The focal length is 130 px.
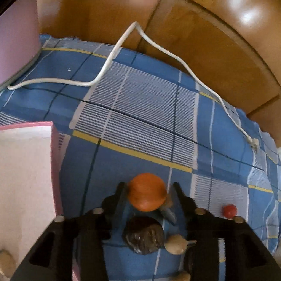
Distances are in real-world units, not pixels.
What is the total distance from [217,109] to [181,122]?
0.093 metres

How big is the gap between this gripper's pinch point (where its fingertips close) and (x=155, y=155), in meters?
0.046

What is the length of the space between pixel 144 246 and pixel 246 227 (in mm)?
96

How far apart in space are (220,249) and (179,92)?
0.291 m

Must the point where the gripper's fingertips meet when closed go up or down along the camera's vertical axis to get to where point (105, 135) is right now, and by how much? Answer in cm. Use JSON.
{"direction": "up", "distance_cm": 5.1}

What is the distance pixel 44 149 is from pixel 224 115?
0.964 feet

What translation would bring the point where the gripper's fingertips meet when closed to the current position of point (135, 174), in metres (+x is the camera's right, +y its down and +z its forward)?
(-0.013, -0.007, 0.019)

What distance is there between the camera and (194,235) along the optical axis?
0.052 metres

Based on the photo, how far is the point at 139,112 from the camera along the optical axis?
0.179 m

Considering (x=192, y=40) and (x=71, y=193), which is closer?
(x=71, y=193)

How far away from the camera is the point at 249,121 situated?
319 mm

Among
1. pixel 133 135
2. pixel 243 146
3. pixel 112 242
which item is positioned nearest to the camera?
pixel 112 242

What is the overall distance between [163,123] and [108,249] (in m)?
0.175

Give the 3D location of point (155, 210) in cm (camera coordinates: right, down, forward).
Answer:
(1.6, 8.0, 13.7)

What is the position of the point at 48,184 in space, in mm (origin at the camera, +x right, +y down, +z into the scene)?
(-93, 41, 104)

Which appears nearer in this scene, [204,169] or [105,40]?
[204,169]

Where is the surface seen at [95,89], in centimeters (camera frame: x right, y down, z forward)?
(-6.4, -7.3, 17.0)

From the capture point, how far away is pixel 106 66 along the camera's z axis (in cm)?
14.0

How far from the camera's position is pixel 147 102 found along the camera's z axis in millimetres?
190

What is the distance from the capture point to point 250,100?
0.900ft

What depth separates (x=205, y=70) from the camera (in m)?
0.252

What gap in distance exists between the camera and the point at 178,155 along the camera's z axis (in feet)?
0.575

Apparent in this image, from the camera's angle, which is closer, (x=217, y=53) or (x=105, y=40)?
(x=217, y=53)

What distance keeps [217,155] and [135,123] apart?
0.151 meters

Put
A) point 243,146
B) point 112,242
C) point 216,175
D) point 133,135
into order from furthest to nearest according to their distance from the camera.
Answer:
point 243,146
point 216,175
point 133,135
point 112,242

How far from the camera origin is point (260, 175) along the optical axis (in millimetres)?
206

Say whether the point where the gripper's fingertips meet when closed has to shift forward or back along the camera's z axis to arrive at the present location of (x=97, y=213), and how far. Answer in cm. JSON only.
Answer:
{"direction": "back", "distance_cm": 5.8}
